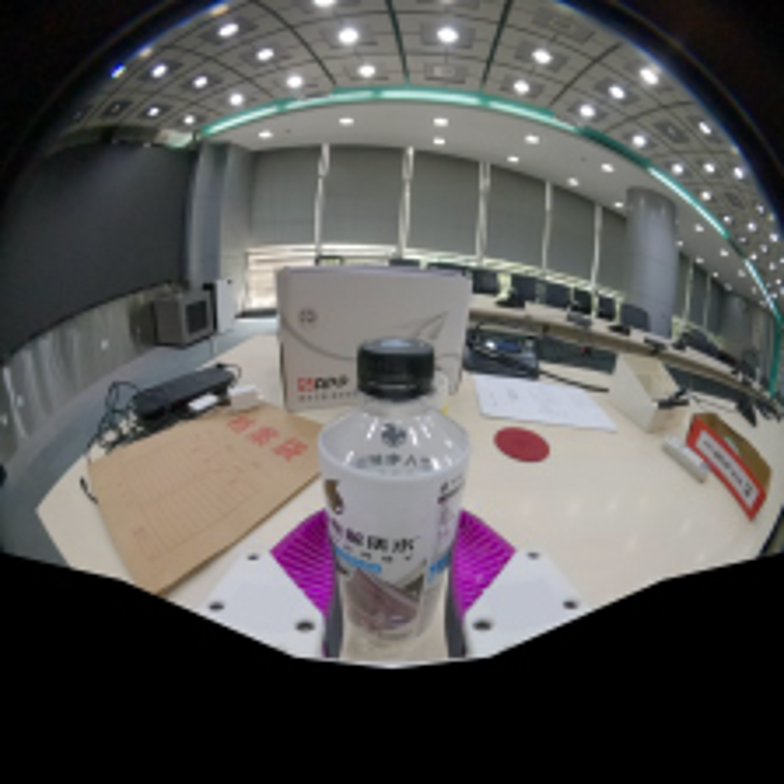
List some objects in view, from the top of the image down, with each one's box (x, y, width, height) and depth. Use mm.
1. white cardboard box: [276, 266, 196, 144], 424 mm
2. black office chair: [472, 270, 28, 28], 4754 mm
3. black office chair: [546, 284, 24, 24], 4898 mm
4. black office chair: [570, 287, 22, 28], 4929 mm
5. black office chair: [595, 294, 21, 28], 5002 mm
6. black office chair: [620, 301, 31, 31], 2745 mm
7. black electronic device: [462, 332, 77, 46], 717 mm
8. open white box: [609, 354, 77, 76], 505 mm
9. black electronic device: [133, 368, 101, 56], 382 mm
10. white paper sheet: [472, 374, 144, 56], 581 mm
11. red round disc: [494, 427, 56, 35], 426 mm

